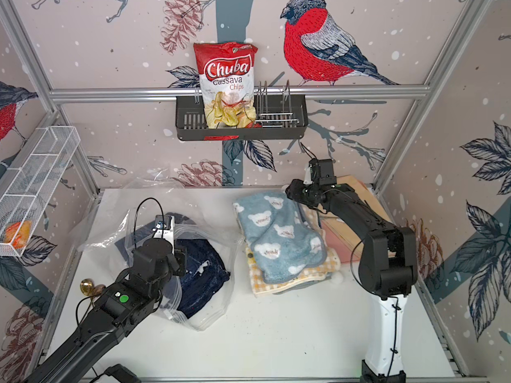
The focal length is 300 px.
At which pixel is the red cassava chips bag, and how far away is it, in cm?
(225, 69), 83.1 cm
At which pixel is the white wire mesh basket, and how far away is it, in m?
(7, 225), 0.714 m
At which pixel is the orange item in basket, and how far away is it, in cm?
(19, 233), 68.0 cm
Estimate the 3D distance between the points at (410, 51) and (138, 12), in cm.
79.2
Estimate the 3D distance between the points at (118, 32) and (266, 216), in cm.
68.2
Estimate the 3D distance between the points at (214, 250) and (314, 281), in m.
0.338
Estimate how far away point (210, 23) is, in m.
0.832
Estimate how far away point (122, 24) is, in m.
0.822
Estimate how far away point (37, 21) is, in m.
0.804
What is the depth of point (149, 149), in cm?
114.7
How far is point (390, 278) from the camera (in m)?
0.588
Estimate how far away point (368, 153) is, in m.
1.195
